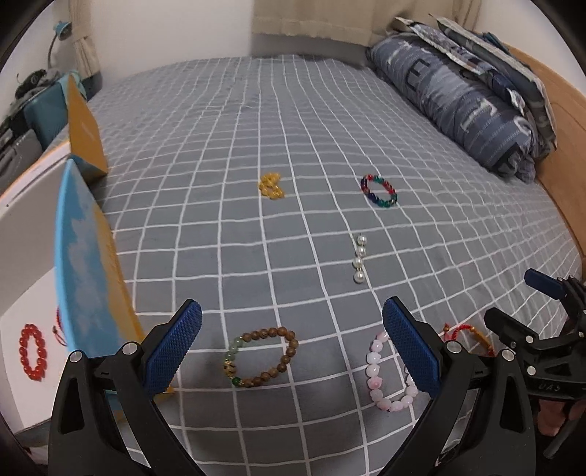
- What depth would a depth sensor at the camera report for the point at (x=313, y=127) (inches)?
- Around 17.8 inches.
- What depth does the camera see the point at (x=327, y=181) at (inches)?
- Depth: 12.7 inches.
- distance from camera to the point at (x=332, y=285) (inches)?
- 8.6 inches, roughly.
- For the log: distance between the point at (x=215, y=397) and the point at (x=327, y=181) (inches)?
- Just about 11.9 inches.
